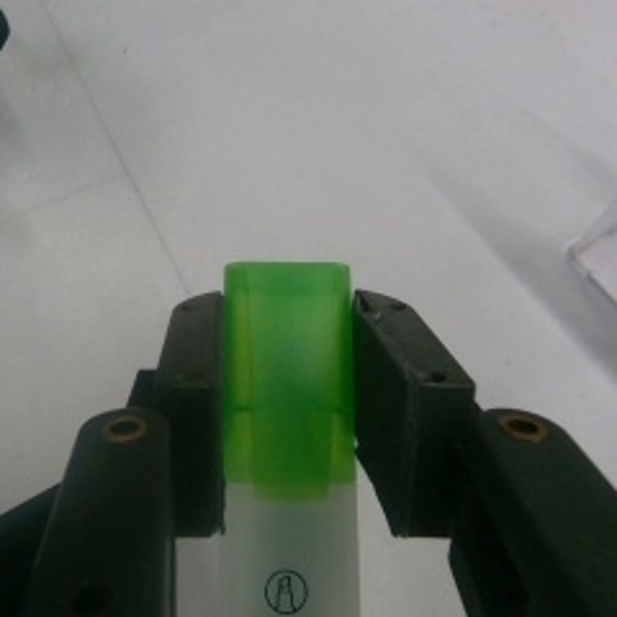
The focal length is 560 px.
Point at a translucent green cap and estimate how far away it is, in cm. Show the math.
Position in the image: (286, 299)
Endpoints: (287, 266), (287, 497)
Size in pixels = 497 - 266 = 231 px
True size: about 3.7 cm
Depth = focal length * true size / size in pixels = 560 * 3.7 / 231 = 9.0 cm
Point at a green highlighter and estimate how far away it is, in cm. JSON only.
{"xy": [289, 569], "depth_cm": 7.7}
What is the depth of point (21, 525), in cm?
6.4
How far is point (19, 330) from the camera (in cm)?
20.8
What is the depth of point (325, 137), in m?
0.25
